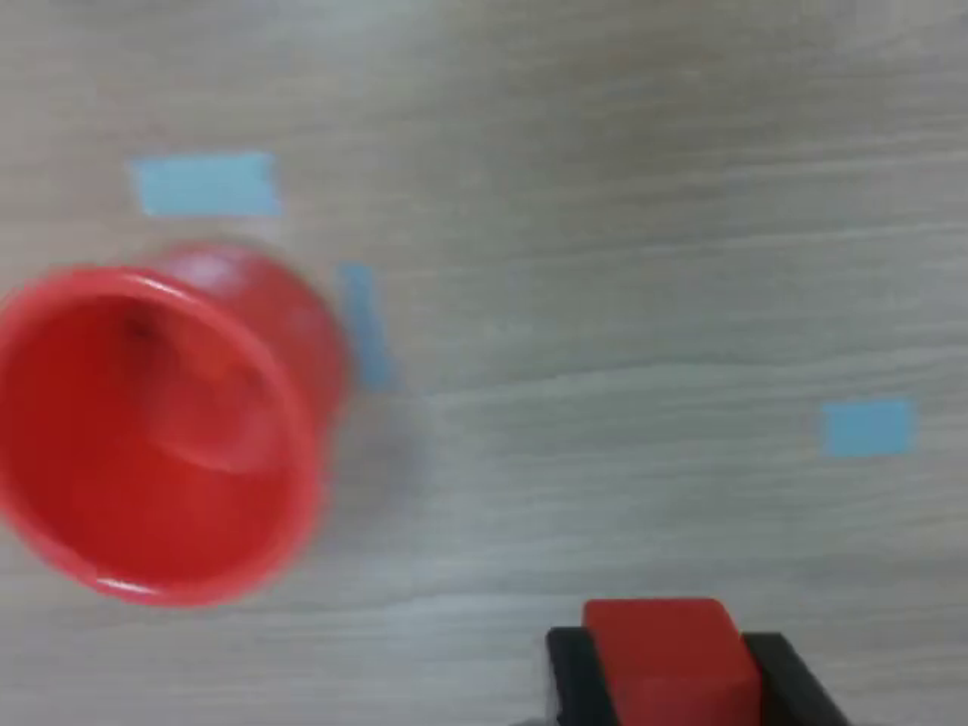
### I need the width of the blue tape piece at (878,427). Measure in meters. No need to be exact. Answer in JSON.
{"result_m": 0.02}

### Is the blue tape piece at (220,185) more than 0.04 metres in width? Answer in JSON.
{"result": false}

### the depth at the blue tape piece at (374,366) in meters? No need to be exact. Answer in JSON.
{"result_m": 0.31}

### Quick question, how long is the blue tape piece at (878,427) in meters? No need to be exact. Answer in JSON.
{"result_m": 0.03}

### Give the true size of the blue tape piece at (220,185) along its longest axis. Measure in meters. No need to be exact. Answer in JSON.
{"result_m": 0.04}

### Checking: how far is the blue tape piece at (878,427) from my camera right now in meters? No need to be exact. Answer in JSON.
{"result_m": 0.30}

